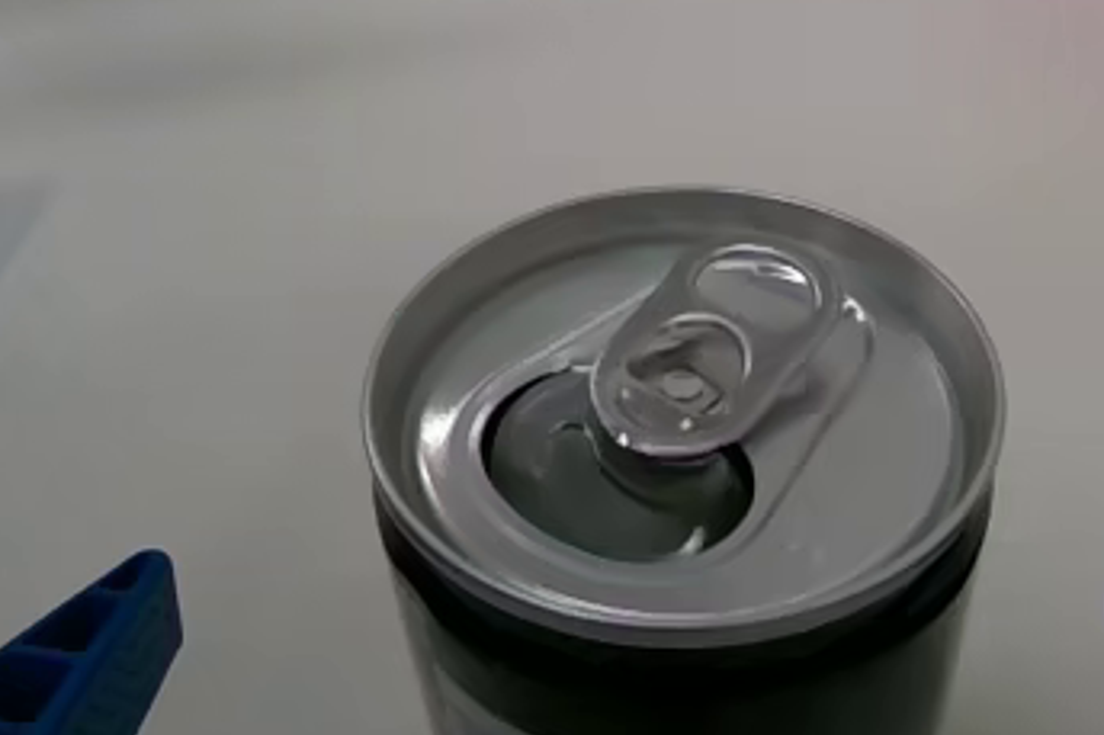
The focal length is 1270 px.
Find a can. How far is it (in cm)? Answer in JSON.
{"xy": [681, 624], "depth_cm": 8.6}
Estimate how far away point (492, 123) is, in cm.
33.9
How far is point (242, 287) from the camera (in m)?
0.284
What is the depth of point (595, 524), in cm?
9.6
